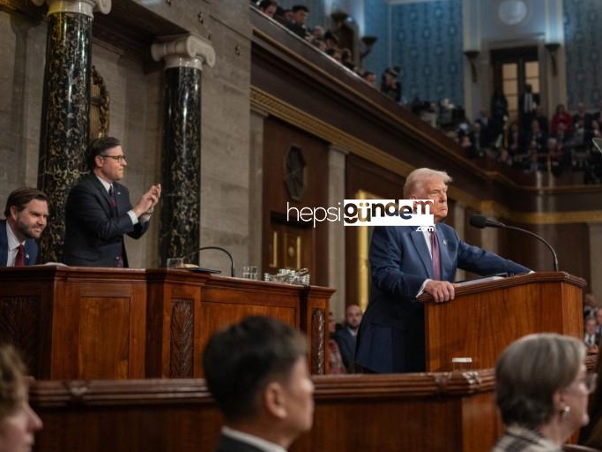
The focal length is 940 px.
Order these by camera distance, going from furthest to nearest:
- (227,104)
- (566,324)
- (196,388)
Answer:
(227,104), (566,324), (196,388)

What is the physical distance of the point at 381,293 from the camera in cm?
422

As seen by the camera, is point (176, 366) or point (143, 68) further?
point (143, 68)

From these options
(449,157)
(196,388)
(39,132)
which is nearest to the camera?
(196,388)

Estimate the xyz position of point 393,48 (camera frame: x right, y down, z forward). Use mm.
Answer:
(2053, -3918, 20814)

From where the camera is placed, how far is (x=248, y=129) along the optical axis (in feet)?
30.7

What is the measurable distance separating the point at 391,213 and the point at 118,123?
175 inches

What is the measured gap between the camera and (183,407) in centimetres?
257

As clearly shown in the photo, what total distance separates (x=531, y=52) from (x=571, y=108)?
1.51 metres

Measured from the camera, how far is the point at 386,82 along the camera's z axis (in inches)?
594

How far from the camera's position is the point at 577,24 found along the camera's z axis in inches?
787

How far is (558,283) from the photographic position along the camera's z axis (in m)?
3.77

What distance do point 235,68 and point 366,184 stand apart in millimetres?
4178

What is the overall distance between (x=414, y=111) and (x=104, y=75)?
846 cm

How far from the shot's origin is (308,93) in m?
11.2

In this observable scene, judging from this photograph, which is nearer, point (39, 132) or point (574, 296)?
point (574, 296)

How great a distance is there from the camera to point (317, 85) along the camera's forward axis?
37.2 ft

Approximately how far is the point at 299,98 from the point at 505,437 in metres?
9.06

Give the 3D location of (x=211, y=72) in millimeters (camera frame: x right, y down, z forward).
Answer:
(-803, -1387, 8618)

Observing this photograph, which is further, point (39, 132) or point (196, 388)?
point (39, 132)

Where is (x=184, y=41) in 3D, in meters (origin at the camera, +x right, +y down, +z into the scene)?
(-1.00, -1.58, 8.21)

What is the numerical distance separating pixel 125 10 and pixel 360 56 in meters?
10.3

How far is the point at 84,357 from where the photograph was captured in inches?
162
